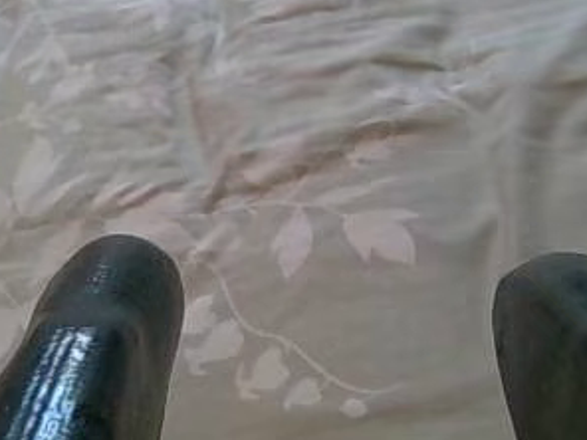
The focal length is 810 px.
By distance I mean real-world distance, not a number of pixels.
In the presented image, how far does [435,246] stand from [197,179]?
124 millimetres

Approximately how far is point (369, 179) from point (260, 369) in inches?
4.24

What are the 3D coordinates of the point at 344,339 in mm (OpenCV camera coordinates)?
(20, 50, 328)

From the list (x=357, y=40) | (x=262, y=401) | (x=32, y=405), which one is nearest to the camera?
(x=32, y=405)

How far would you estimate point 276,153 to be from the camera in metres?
0.397

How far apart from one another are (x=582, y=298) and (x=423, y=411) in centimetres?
23.1

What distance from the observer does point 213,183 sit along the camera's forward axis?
392 mm

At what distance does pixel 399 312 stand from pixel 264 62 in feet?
0.580

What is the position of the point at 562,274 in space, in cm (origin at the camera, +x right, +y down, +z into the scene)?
(3.1, 0.6, 9.1)

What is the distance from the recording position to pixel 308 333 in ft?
1.091

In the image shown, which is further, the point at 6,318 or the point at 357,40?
the point at 357,40

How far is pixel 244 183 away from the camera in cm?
38.9

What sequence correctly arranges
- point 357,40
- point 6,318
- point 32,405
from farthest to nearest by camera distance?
point 357,40
point 6,318
point 32,405

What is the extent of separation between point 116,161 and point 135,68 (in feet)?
0.231

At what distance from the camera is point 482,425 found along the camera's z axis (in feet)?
0.974

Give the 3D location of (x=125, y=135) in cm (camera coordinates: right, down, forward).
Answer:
(-9.0, -4.5, 42.3)

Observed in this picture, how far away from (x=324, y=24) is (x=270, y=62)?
4.0cm

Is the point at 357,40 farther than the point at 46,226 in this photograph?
Yes

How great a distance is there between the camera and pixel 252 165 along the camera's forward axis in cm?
39.5

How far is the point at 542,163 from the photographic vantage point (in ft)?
1.196

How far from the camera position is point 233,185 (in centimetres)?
38.9

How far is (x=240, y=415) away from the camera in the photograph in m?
0.316

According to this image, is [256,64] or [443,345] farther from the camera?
[256,64]
